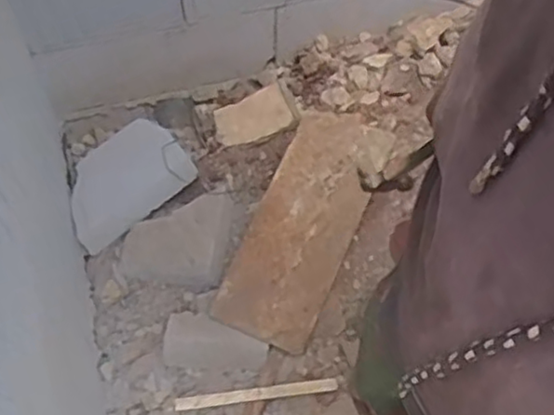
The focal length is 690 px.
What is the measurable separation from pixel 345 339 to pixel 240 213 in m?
0.367

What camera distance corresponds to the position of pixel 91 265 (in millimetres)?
1518

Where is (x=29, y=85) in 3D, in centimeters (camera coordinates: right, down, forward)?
(-56.0, -27.7, 154.7)

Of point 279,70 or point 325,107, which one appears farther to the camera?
point 279,70

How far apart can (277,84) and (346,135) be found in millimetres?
270

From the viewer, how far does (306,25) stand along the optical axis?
1.691 metres

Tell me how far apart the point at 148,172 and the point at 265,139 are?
0.997 ft

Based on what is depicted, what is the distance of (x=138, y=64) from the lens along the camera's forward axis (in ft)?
5.373

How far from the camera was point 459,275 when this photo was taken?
1.087ft

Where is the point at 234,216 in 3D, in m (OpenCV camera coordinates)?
(-0.094, 0.019, 1.513)

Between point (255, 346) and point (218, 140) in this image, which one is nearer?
point (255, 346)

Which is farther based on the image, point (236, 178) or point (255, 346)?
point (236, 178)

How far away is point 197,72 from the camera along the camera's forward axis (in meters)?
1.704

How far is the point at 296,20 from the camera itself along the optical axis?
5.475ft

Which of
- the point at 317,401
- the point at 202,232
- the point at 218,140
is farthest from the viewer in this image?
the point at 218,140

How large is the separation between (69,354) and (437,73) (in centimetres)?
103.7

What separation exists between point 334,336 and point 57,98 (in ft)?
2.808

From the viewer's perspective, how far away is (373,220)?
1.420 meters

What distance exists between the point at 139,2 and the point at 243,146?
39.6 cm

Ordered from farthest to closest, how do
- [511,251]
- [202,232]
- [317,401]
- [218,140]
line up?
[218,140]
[202,232]
[317,401]
[511,251]

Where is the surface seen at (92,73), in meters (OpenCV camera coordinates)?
(-0.432, -0.313, 1.605)

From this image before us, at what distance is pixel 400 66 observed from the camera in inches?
66.13

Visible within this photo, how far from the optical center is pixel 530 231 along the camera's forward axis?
0.276 m
